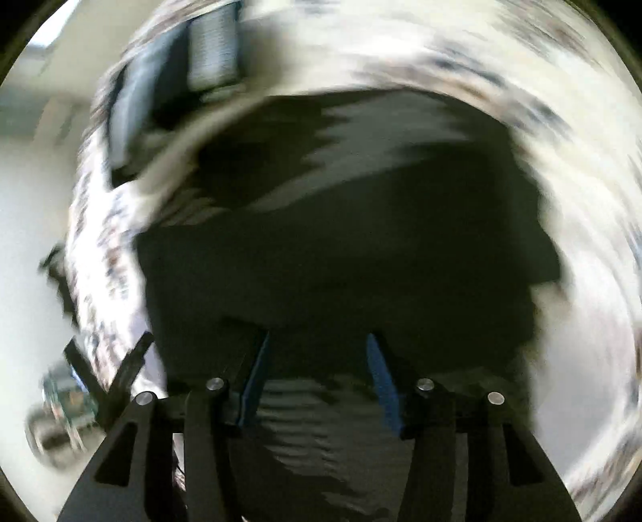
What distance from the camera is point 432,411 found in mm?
61

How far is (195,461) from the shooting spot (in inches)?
1.58

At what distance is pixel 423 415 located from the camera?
6.0 centimetres

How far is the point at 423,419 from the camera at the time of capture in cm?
5.9

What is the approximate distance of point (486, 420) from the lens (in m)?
0.054

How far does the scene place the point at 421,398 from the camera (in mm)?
68

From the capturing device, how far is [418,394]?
0.230ft

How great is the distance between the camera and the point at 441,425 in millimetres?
54
